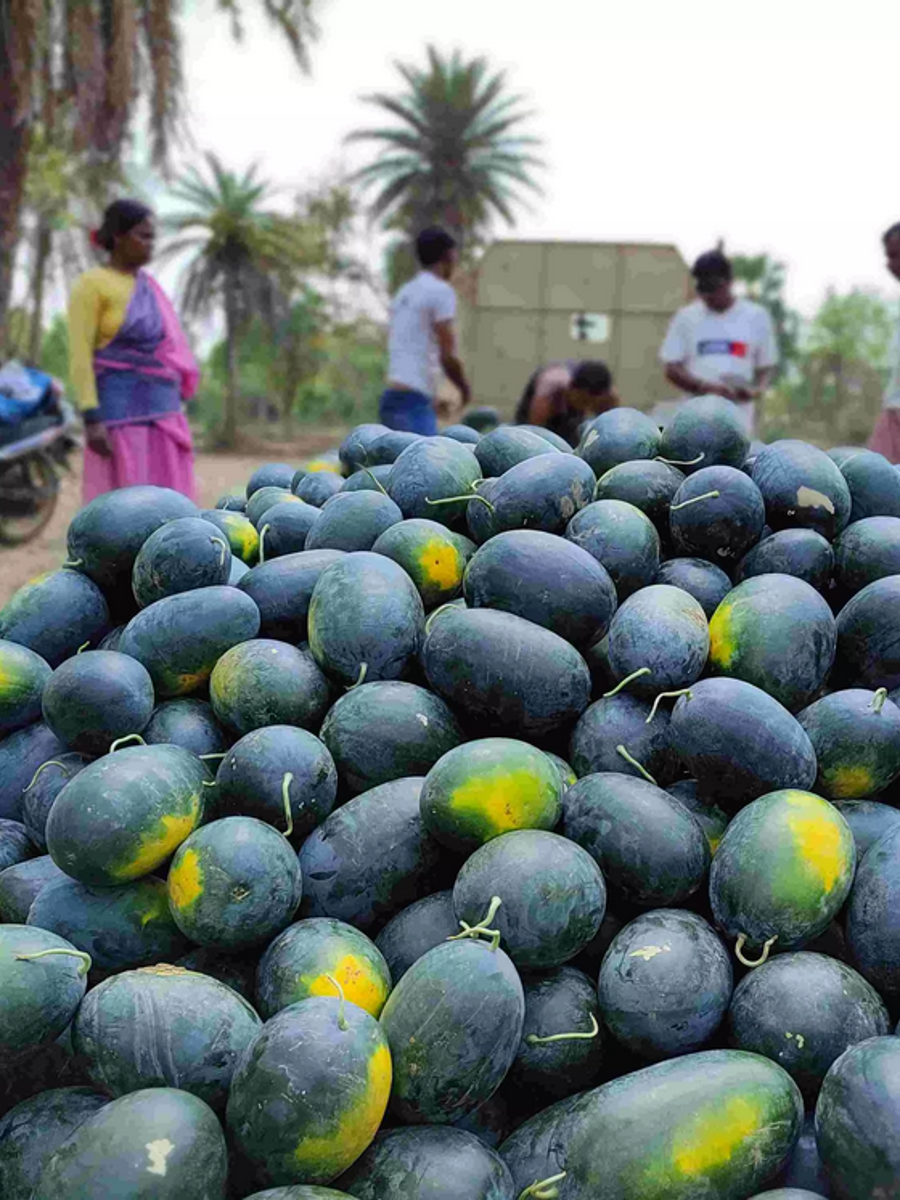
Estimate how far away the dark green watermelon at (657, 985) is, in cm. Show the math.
Edges: (663, 909), (663, 1060)
Actual span ≈ 20.7 cm
Apparent span = 1060 − 909 = 151 px
Focal length ≈ 1080 px
Depth = focal length × actual span ÷ apparent span = 1080 × 20.7 ÷ 151 = 148.1 cm
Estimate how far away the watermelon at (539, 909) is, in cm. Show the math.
Edges: (452, 900), (606, 900)
Actual span ≈ 21.6 cm
Apparent span = 606 − 452 = 154 px
Depth = focal length × actual span ÷ apparent span = 1080 × 21.6 ÷ 154 = 151.5 cm
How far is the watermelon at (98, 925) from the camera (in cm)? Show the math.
Edges: (27, 923), (175, 923)
Actual span ≈ 22.1 cm
Apparent span = 175 − 27 = 148 px
Depth = focal length × actual span ÷ apparent span = 1080 × 22.1 ÷ 148 = 161.3 cm
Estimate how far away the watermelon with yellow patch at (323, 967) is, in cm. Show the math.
Edges: (256, 974), (390, 974)
Actual span ≈ 18.8 cm
Apparent span = 390 − 256 = 134 px
Depth = focal length × actual span ÷ apparent span = 1080 × 18.8 ÷ 134 = 151.5 cm
